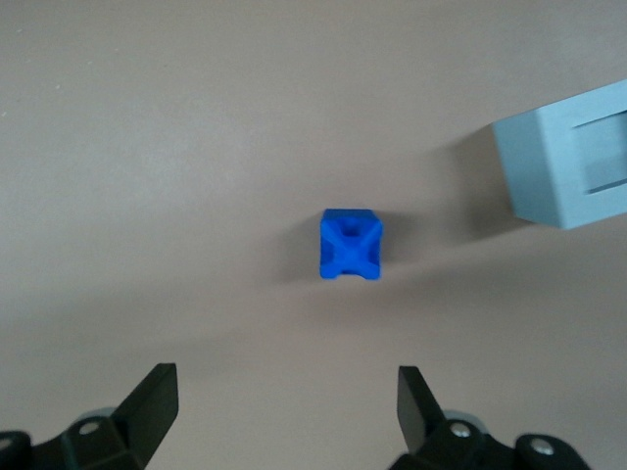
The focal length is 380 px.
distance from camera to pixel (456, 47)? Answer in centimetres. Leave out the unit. 32.5
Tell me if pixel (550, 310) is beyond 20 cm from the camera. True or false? true
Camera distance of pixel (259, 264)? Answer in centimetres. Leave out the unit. 36.1
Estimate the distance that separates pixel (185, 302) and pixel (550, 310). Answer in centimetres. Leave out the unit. 35.1
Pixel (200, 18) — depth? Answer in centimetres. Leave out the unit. 33.0
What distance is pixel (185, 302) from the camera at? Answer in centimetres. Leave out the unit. 37.0
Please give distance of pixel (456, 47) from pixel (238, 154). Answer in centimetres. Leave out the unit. 21.3
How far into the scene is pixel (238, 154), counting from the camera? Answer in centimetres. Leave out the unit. 34.6
